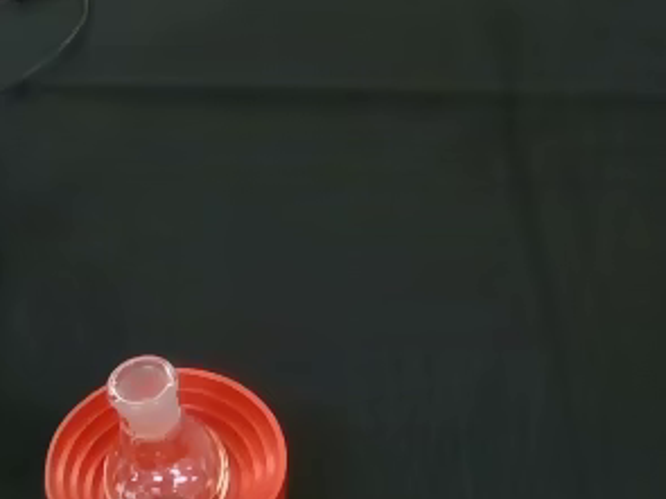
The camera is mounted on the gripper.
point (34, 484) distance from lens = 60 cm
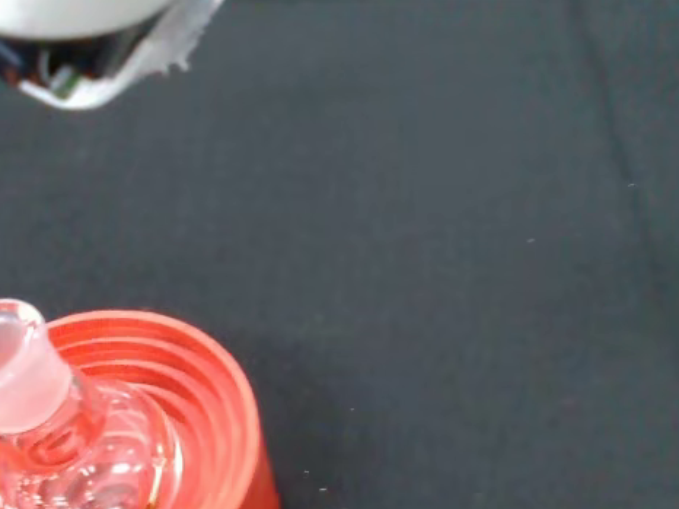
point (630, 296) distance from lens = 32 cm
